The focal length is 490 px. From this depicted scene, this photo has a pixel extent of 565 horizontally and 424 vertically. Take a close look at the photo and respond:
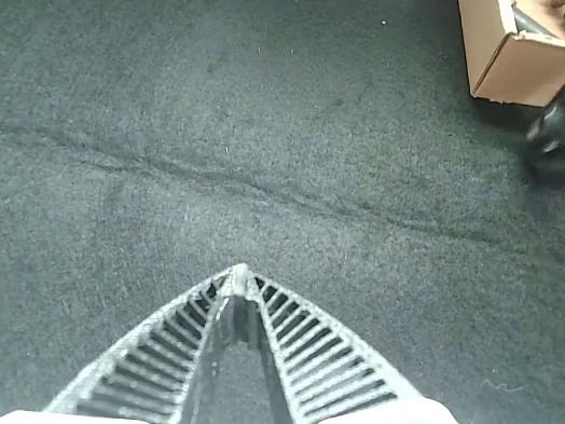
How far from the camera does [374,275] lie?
0.635ft

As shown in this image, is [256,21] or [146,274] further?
[256,21]

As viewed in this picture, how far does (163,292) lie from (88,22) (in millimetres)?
145

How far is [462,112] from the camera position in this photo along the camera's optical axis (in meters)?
0.237

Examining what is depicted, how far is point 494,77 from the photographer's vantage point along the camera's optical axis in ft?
0.737

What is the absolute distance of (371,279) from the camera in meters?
0.193

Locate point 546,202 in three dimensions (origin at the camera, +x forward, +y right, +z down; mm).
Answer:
(217, 117, -4)

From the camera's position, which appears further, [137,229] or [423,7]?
[423,7]

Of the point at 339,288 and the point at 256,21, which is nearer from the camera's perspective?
the point at 339,288

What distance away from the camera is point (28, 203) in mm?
193

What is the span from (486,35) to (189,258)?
6.69 inches

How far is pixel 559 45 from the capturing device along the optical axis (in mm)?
204

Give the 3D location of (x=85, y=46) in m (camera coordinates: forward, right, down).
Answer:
(0.232, -0.093, -0.078)

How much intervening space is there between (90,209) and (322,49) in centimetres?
13.7

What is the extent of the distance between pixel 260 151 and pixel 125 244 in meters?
0.069

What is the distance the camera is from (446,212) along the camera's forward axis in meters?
0.210

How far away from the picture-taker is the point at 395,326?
0.607 feet

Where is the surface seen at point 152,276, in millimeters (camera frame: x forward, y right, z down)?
(184, -49, 24)

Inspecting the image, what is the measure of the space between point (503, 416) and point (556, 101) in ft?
0.421

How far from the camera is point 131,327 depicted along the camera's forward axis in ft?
0.575

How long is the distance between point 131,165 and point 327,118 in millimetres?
90
